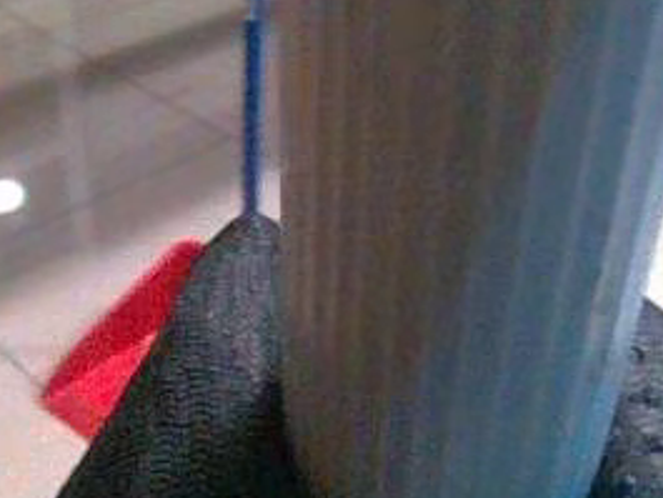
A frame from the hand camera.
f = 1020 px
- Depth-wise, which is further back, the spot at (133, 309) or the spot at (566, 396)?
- The spot at (133, 309)
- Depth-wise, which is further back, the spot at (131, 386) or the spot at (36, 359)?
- The spot at (36, 359)
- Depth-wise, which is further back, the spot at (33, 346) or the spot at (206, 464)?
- The spot at (33, 346)
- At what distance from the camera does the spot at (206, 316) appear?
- 74 mm
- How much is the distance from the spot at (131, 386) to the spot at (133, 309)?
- 1147 mm
